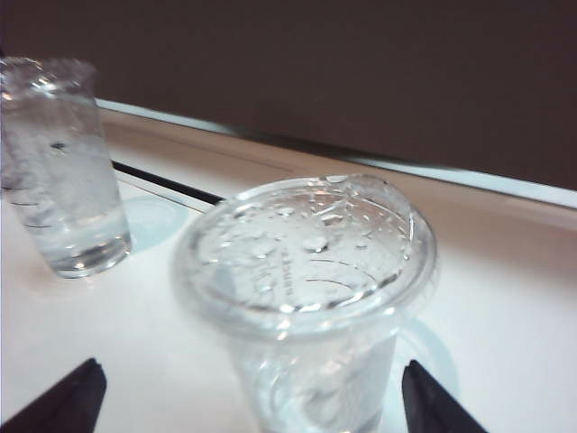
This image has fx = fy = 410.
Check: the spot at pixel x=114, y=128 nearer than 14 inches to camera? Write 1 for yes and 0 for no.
0

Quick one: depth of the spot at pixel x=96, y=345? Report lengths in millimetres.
261

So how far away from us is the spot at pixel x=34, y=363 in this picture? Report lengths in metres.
0.252

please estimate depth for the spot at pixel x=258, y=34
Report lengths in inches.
16.8

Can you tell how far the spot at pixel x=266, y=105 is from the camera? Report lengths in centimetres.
47.4

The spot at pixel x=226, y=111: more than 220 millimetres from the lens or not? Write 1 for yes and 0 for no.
1

